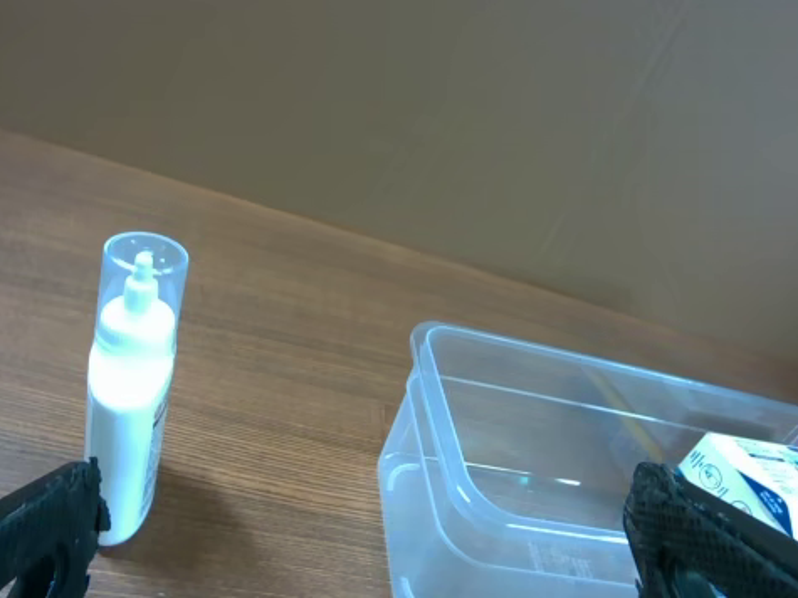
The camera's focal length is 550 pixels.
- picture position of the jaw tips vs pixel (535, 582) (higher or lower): higher
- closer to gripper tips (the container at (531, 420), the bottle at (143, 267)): bottle
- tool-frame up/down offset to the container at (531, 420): down: 150 mm
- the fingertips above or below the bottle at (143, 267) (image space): below
